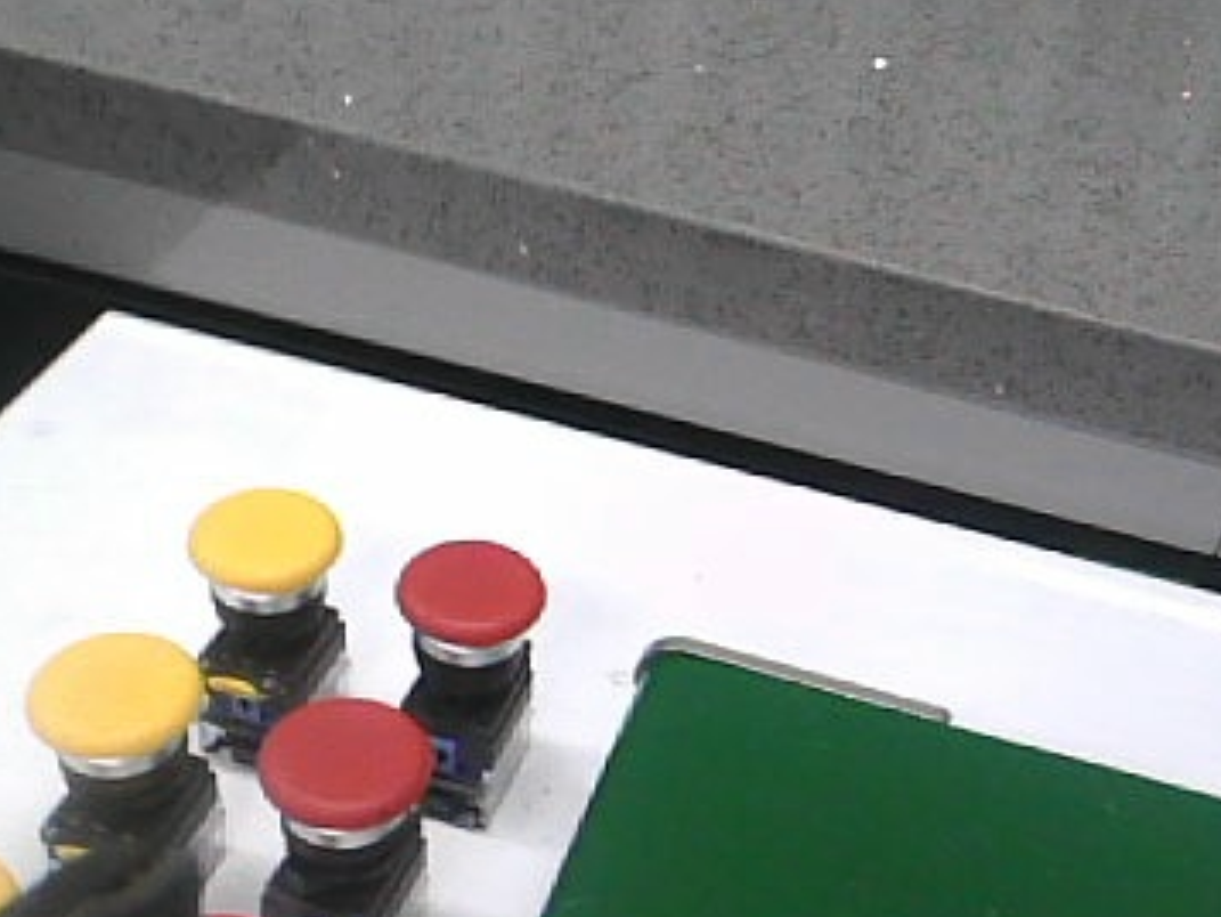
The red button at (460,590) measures four centimetres across.
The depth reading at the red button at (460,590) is forty-three centimetres.
